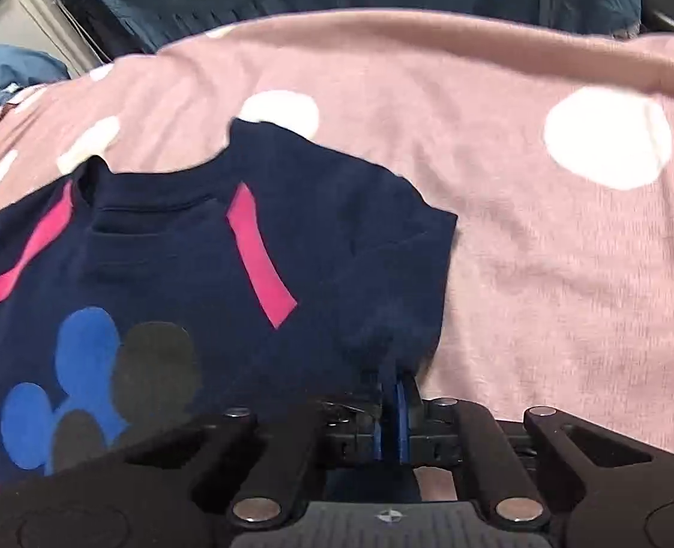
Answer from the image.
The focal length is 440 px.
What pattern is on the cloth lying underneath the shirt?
Large white dots

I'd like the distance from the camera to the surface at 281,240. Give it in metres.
Around 0.196 metres.

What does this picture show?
A robotic gripper pinches a dark navy short-sleeved shirt that is spread out on a pink cloth with white spots.

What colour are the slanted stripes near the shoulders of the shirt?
Bright pink

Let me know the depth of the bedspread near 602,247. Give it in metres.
The depth is 0.155 metres.

